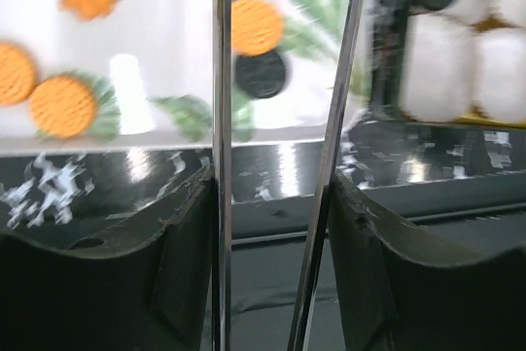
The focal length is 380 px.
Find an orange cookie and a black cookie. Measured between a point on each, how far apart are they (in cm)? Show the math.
Orange cookie: pixel (0, 69), depth ≈ 27.8 cm
Black cookie: pixel (260, 74), depth ≈ 30.9 cm
Offset across the image ≈ 19.1 cm
Depth offset = 30.9 - 27.8 = 3.1 cm
Straight-line distance = √(offset across the image² + depth offset²) = √(19.1² + 3.1²) = 19.3 cm
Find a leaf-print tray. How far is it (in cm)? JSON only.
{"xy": [143, 57], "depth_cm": 30.4}
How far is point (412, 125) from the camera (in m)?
0.356
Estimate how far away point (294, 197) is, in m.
0.349
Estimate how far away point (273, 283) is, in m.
0.352
